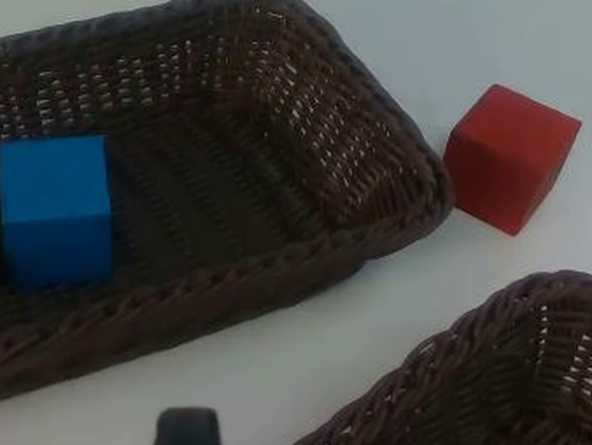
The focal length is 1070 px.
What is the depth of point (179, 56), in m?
0.591
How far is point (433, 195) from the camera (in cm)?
49.1
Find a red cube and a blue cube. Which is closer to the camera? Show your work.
Red cube: pixel (510, 148), depth: about 54.2 cm
Blue cube: pixel (51, 179), depth: about 49.2 cm
Depths: 49.2 < 54.2
Closer to the camera: blue cube
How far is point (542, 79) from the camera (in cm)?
65.3
